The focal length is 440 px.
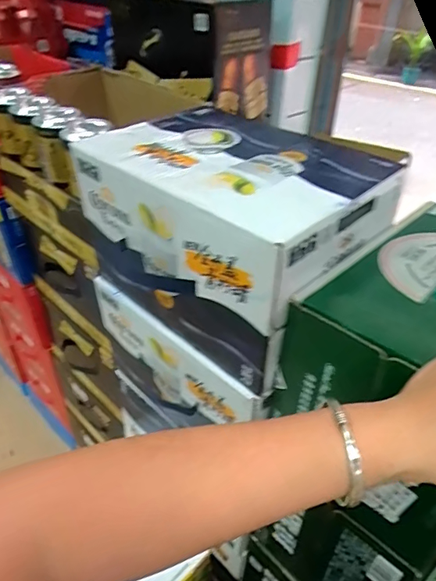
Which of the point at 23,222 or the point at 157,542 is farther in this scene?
the point at 23,222

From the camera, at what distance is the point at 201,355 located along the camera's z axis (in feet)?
1.510

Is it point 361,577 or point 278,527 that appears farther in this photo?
point 278,527

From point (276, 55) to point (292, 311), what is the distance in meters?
0.602

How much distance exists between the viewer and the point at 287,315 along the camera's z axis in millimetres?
358

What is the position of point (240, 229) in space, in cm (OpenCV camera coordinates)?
(1.7, -4.6, 32.8)

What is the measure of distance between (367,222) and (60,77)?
58.0cm

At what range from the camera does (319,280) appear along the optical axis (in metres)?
0.375

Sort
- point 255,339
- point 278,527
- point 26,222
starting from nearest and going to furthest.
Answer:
point 255,339 → point 278,527 → point 26,222

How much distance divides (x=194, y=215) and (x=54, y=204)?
312mm

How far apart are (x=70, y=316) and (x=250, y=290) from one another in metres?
0.491

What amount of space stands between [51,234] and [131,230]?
24.9cm

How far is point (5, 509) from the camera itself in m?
0.227

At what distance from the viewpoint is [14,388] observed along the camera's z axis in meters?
1.503

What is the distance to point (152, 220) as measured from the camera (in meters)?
0.404

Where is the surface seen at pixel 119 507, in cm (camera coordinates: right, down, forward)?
(-5.2, 11.4, 23.0)

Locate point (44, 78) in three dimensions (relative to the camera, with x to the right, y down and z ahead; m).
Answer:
(-0.281, -0.344, 0.708)

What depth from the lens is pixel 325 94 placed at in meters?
0.904

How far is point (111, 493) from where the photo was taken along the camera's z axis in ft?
0.762

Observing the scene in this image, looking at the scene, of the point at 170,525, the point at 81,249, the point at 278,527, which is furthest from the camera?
the point at 81,249

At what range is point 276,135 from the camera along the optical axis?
1.739 ft

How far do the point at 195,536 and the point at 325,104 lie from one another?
0.903 meters
